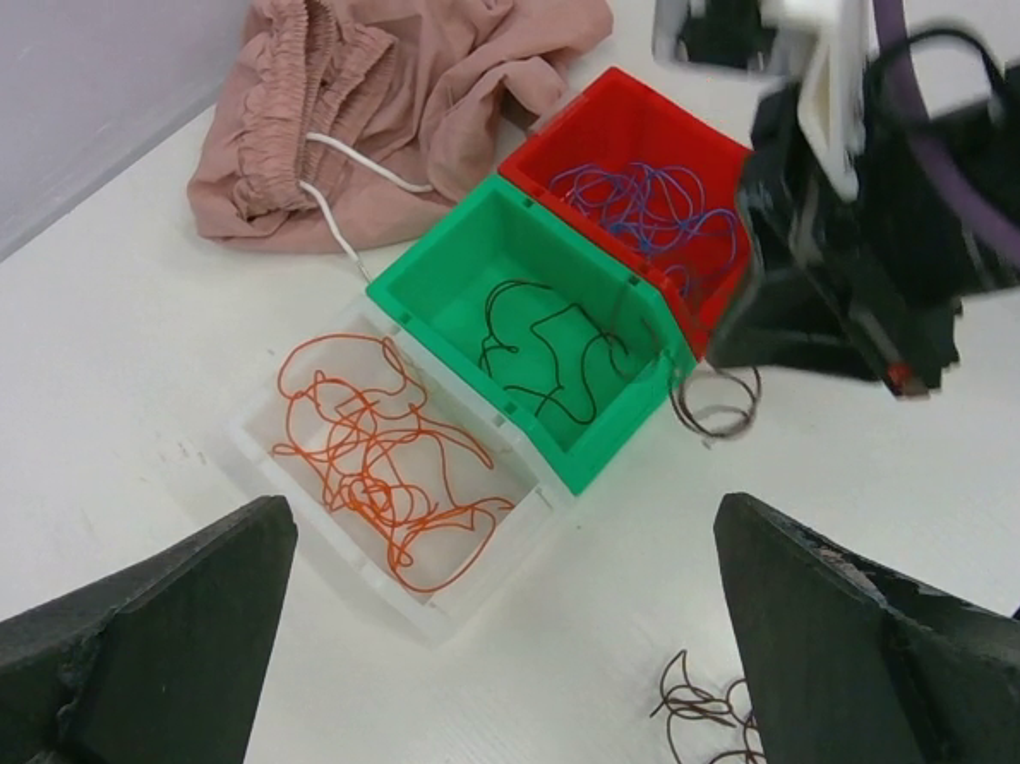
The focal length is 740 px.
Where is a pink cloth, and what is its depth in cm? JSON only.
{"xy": [386, 76], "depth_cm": 56.5}
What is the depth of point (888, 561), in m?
0.462
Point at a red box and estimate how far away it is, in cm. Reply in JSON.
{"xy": [619, 127], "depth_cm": 53.5}
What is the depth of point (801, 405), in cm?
50.1
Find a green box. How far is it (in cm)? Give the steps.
Position in the image: (558, 355)
Edges: (440, 225), (643, 419)
Apparent size = sqrt((643 - 440)^2 + (419 - 225)^2) = 281 px
Physical size ≈ 18.0 cm
Distance from the camera = focal length * physical size / apparent size = 740 * 18.0 / 281 = 47.4 cm
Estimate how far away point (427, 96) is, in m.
0.571
